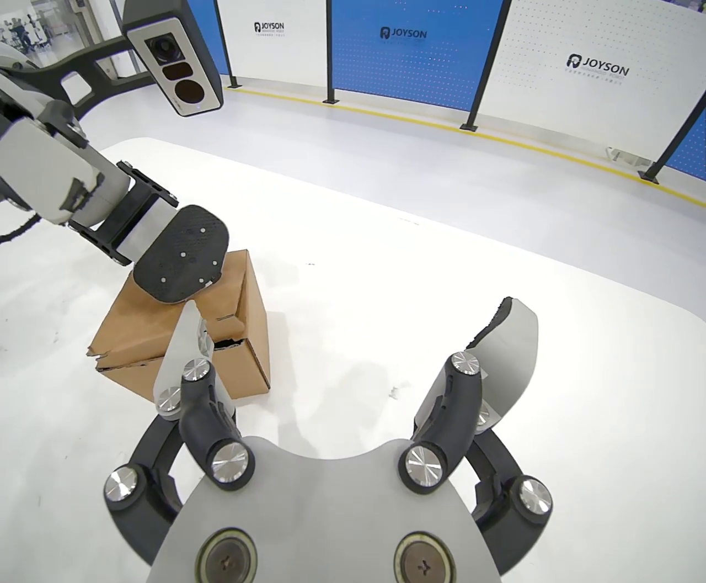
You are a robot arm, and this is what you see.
Work out how far pixel column 325, row 27 is from the camera's viewpoint. In meters, please. Digits only.
2.330
closer one? pixel column 565, row 194 / the carton at column 250, row 332
carton at column 250, row 332
Identify the one closer to the camera: pixel column 435, row 246 or pixel column 381, row 167.
pixel column 435, row 246
Depth to pixel column 610, row 277, please. In meters, please. Digits only.
1.200
If I'm looking through this camera, how far away is pixel column 152, row 80? In meters, please. Digits only.
0.175
